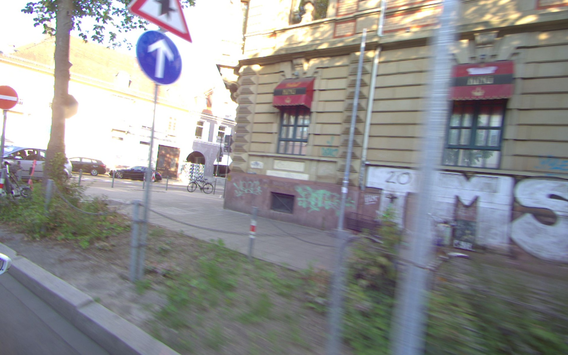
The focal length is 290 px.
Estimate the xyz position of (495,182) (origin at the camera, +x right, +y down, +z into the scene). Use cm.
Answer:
(464, -7, 643)

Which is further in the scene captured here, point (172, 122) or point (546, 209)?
point (172, 122)

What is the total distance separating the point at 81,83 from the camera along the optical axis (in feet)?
93.6

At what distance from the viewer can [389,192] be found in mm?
7541

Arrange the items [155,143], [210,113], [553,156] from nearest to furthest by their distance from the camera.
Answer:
[553,156]
[155,143]
[210,113]

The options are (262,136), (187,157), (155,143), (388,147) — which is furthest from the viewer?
(187,157)

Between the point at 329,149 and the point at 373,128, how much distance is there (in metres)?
1.34

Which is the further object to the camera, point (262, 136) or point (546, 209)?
point (262, 136)

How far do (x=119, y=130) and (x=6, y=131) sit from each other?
8.82m

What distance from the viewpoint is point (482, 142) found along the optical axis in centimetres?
668

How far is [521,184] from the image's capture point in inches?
244

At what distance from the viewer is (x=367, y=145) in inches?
311

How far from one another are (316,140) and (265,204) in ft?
8.23

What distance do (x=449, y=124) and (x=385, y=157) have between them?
19.4ft

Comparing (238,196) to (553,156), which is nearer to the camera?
(553,156)

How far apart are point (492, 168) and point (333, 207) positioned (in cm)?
378

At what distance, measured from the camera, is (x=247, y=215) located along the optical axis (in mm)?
9199

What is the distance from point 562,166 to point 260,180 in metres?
7.31

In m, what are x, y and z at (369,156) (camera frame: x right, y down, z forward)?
(2.28, -0.75, 7.87)

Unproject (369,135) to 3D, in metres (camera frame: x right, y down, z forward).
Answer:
(2.27, -1.29, 7.91)

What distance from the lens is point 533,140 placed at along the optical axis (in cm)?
614

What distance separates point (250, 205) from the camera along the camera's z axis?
31.5ft

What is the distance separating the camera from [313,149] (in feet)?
28.5
